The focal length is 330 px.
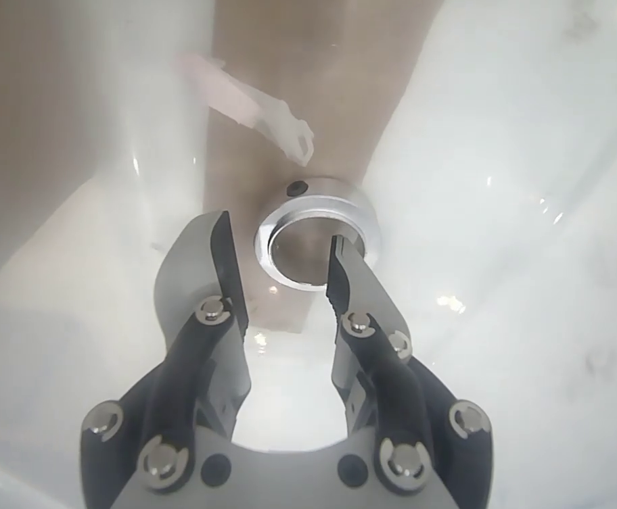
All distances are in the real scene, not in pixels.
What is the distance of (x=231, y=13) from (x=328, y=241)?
0.310 feet

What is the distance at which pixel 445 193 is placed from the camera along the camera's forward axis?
13.9 centimetres

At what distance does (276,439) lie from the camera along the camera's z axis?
31.5 centimetres

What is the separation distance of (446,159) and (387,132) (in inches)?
1.07

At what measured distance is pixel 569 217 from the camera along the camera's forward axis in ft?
0.48

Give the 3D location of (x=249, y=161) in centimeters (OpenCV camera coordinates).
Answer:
(-2.4, -3.8, 13.0)

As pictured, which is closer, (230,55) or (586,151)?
(230,55)

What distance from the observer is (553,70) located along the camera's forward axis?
0.351 feet

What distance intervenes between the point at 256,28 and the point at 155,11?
3.2cm

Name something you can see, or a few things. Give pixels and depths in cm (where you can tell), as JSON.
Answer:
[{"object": "pale plastic clip", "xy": [268, 117], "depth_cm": 11.8}, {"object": "silver metal ring", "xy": [317, 240]}]

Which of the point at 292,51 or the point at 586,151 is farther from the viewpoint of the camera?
the point at 586,151

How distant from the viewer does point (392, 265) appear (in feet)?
0.55

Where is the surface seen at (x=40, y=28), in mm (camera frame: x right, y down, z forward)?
(-87, -74, 92)

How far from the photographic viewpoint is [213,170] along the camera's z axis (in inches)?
5.20

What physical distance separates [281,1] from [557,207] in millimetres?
139

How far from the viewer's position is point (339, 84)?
11.0 cm

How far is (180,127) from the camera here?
120mm

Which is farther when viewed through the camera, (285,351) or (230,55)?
(285,351)
